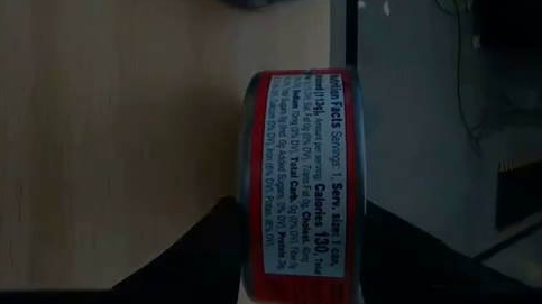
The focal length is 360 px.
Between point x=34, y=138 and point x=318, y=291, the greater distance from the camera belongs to point x=34, y=138.
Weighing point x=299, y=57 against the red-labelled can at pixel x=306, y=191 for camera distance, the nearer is the red-labelled can at pixel x=306, y=191.
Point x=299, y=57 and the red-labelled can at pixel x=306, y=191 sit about 11cm from each other.
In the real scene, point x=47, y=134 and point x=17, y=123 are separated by 1cm, point to point.
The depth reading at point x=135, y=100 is 13cm.
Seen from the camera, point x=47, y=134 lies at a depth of 12cm.
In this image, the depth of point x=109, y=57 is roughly 13cm.
